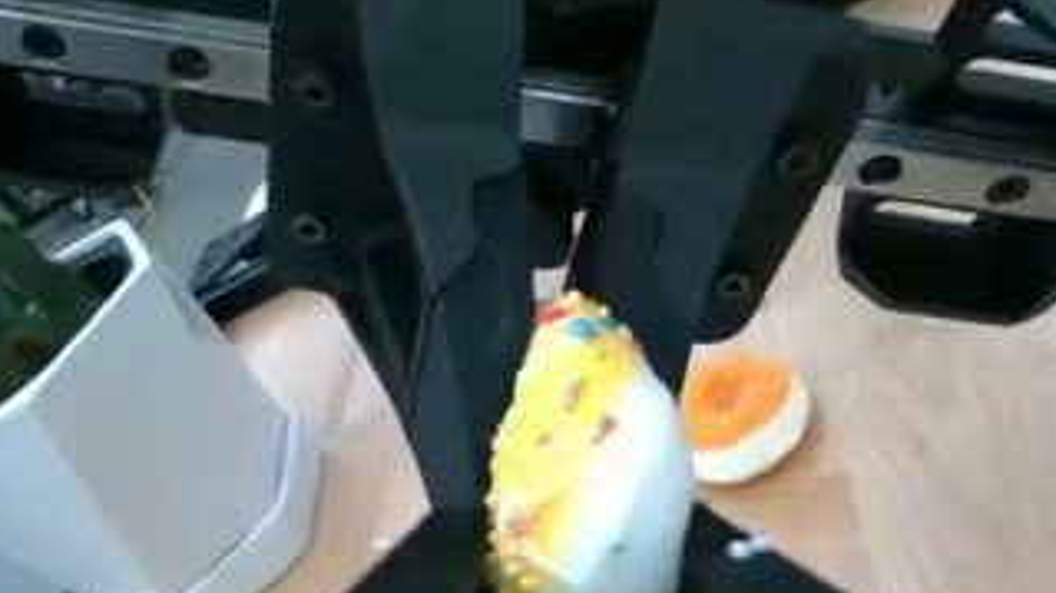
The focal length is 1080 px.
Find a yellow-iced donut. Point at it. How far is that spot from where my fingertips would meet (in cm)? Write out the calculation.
Where the fingertips would meet: pixel (555, 529), depth ≈ 11.0 cm
Yellow-iced donut: pixel (590, 452), depth ≈ 9.3 cm
Ahead = object depth − fingertip depth = 9.3 − 11.0 = -1.7 cm
Right of the fingertips ≈ 0.2 cm
Down from the fingertips ≈ -1.0 cm
Straight-line distance = √(ahead² + right² + down²) = √((-1.7)² + 0.2² + (-1.0)²) = 2.0 cm
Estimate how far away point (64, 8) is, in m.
0.15
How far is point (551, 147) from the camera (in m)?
0.16
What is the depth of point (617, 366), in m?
0.10
